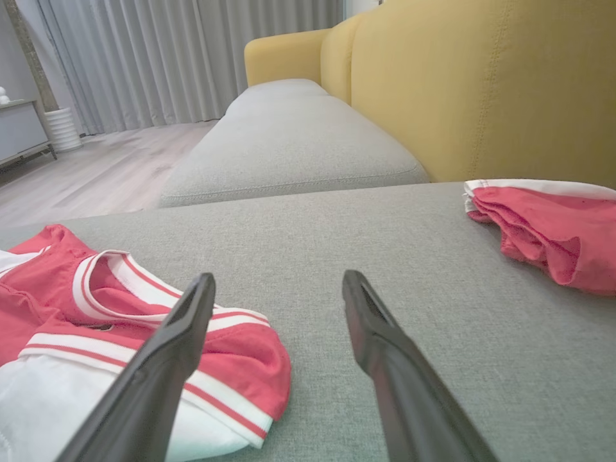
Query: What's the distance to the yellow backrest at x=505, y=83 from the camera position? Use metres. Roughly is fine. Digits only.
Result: 0.52
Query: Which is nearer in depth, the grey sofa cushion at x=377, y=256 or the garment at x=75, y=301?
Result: garment
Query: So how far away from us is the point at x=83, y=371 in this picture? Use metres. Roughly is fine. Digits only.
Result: 0.16
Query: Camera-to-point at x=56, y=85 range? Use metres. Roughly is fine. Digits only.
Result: 3.00
